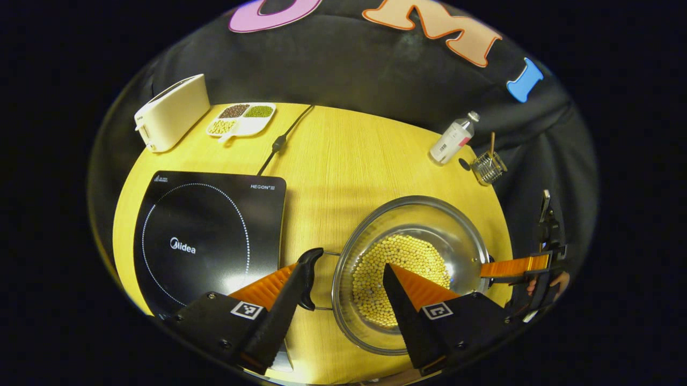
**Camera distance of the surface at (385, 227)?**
24.2 cm

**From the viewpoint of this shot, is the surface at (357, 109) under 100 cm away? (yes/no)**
yes

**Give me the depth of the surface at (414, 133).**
45.1 cm

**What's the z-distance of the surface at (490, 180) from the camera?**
38.5 cm

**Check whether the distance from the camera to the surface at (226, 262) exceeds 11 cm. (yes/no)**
yes

